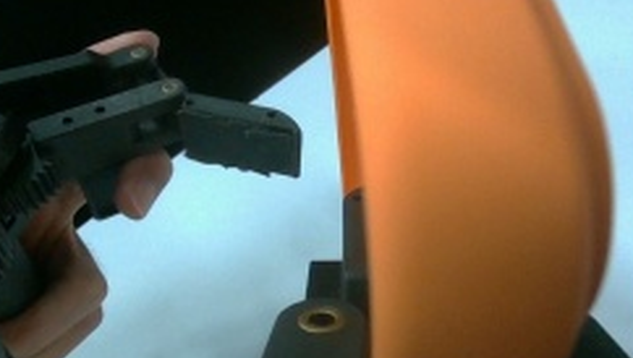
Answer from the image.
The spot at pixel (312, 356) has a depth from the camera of 68 mm.
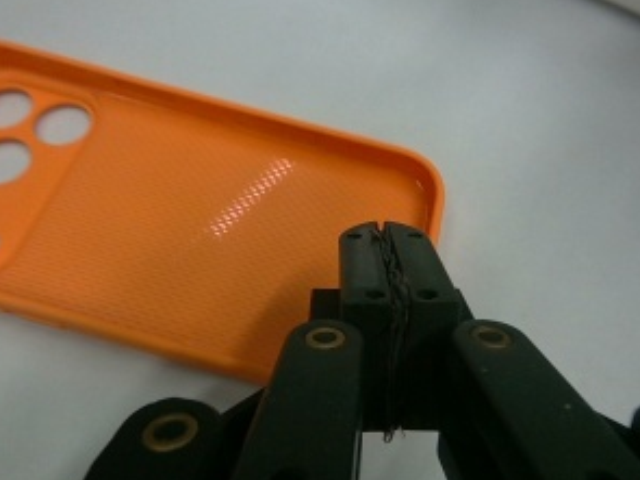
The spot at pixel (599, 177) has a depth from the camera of 151 mm.
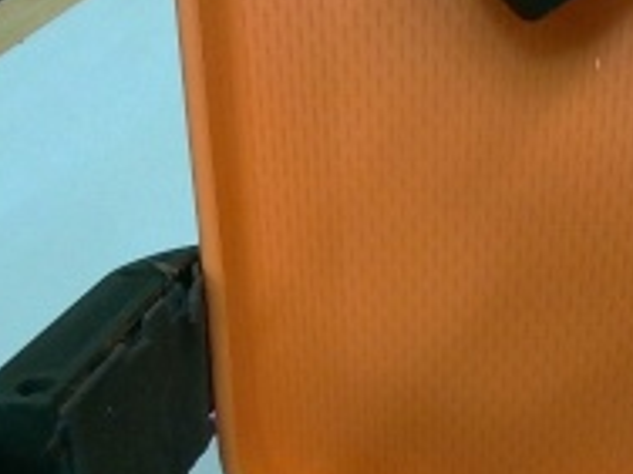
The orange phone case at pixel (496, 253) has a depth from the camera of 89 mm.
